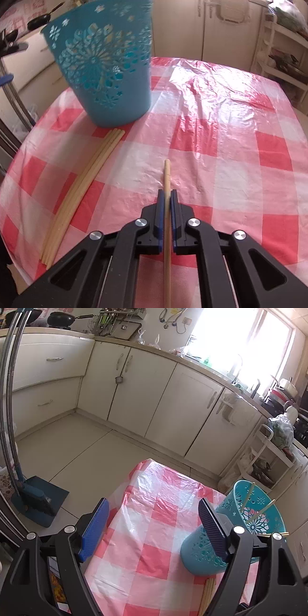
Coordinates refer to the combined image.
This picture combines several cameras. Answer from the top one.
The range from the camera to the spot at (190,117) is 18.6 centimeters.
The range from the camera to the spot at (225,84) is 22.9 centimeters.
The range from the camera to the teal basket at (106,71) is 12.1 centimeters.
The range from the camera to the spot at (153,125) is 18.5 centimeters.
The range from the camera to the spot at (238,150) is 14.9 centimeters.
The range from the camera to the spot at (220,44) is 71.0 centimeters.
The spot at (171,89) has a depth from the camera of 23.0 centimeters.
